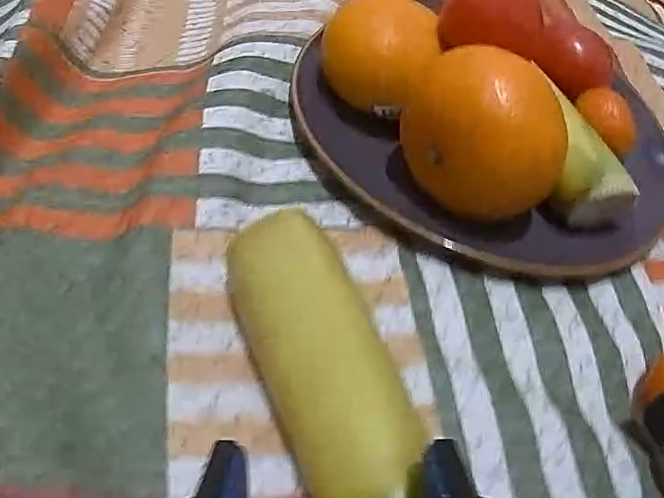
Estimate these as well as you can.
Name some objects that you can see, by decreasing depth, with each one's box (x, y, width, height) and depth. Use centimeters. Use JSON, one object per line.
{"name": "red tomato", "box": [529, 20, 86, 82], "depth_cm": 23.8}
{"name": "orange fruit", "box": [575, 88, 62, 71], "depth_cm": 22.6}
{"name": "orange fruit", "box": [399, 45, 168, 175], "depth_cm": 17.6}

